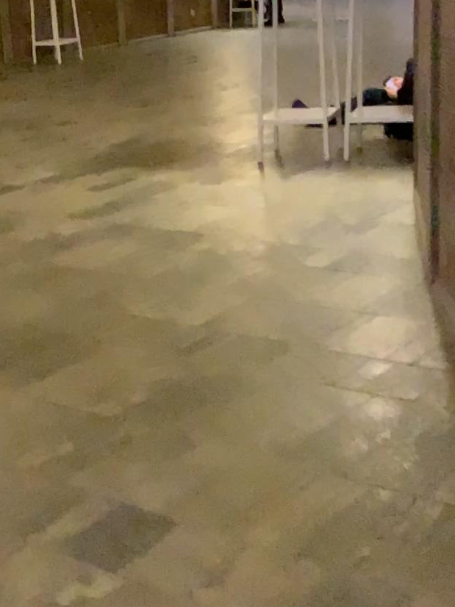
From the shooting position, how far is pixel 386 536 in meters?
3.08

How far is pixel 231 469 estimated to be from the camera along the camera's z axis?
11.4 ft

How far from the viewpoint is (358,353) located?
4.33 metres

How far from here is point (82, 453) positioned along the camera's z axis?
3628mm

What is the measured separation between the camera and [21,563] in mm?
2994
